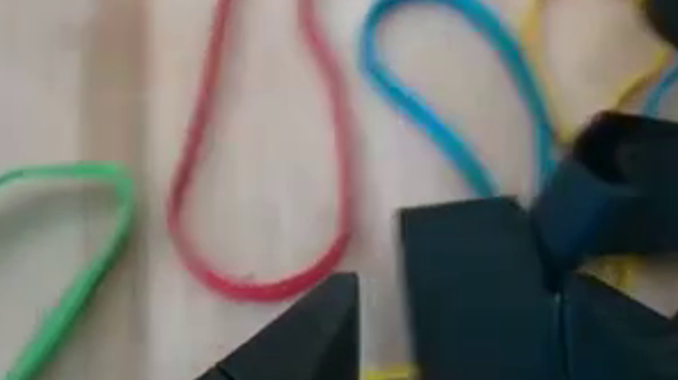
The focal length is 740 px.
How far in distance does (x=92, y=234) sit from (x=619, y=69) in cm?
10.7

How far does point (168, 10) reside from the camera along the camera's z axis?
0.15m

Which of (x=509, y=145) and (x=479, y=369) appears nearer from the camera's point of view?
(x=479, y=369)

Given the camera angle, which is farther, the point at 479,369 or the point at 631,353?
the point at 479,369

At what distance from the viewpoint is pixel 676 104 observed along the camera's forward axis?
148mm

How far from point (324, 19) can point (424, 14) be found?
0.069 feet

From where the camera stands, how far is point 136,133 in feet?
0.44

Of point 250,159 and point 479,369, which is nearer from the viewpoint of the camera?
point 479,369

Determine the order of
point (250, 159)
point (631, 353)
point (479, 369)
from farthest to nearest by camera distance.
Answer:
point (250, 159) → point (479, 369) → point (631, 353)

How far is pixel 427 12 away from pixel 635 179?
5.6 centimetres

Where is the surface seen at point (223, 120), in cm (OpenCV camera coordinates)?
(-2.1, -1.3, 13.8)

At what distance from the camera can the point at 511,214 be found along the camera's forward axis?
0.12 meters

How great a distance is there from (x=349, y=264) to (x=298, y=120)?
29 mm

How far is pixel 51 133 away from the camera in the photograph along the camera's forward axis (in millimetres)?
133

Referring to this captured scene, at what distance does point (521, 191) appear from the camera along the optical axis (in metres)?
0.14

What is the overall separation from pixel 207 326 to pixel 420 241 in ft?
0.12

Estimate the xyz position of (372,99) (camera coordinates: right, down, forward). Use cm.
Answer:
(0.7, -1.7, 14.2)

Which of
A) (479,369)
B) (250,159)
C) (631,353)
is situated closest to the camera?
(631,353)

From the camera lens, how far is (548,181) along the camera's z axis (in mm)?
123

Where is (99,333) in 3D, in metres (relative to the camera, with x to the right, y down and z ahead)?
(-0.037, 0.022, 0.120)

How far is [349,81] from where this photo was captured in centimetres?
14.3

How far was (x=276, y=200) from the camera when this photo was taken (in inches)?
5.20
